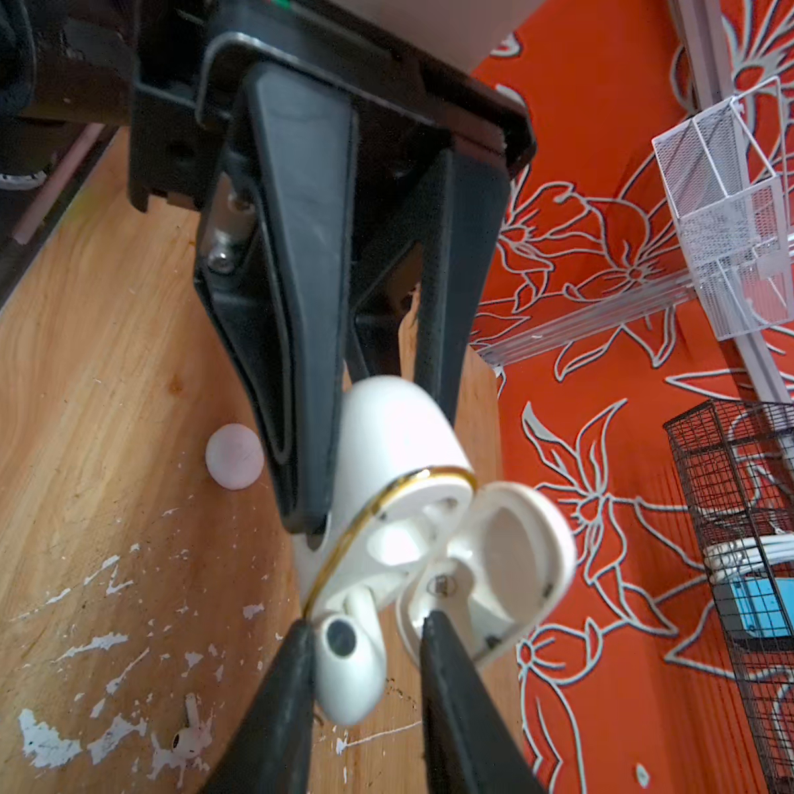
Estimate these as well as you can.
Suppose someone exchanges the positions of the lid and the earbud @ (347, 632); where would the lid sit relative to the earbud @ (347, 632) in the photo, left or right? left
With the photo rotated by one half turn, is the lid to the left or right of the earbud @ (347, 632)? left
